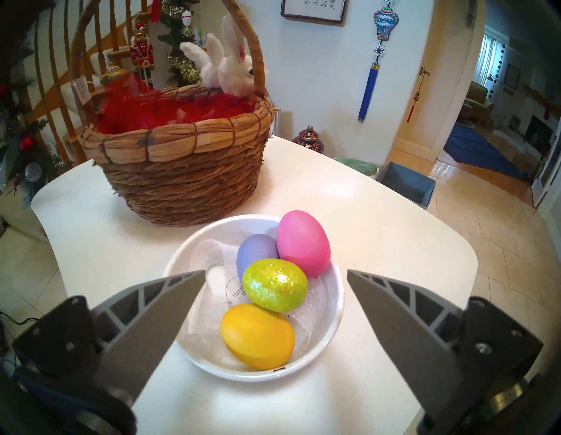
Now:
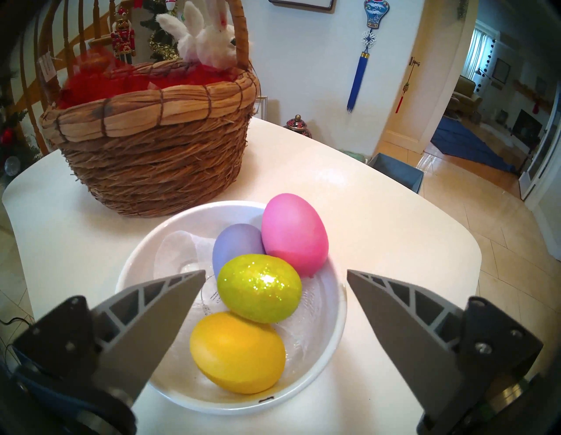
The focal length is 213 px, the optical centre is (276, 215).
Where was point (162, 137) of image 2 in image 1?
[195, 162]
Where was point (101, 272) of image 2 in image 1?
[138, 273]
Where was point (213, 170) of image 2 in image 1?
[234, 187]
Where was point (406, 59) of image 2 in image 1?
[416, 69]
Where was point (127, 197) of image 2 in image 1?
[162, 209]
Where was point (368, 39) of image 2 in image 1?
[378, 50]
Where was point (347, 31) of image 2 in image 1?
[357, 44]
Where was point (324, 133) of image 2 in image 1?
[335, 144]
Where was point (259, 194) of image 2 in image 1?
[273, 207]
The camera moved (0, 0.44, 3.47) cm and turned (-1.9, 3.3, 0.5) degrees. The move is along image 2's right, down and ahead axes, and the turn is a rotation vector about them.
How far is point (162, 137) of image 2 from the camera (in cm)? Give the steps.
Match in image 1: (195, 162)
Lens distortion: too large to triangulate
Depth by eye ≈ 15.6 cm
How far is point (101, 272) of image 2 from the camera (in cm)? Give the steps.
Match in image 1: (138, 273)
Lens distortion: too large to triangulate
Depth by eye ≈ 17.1 cm
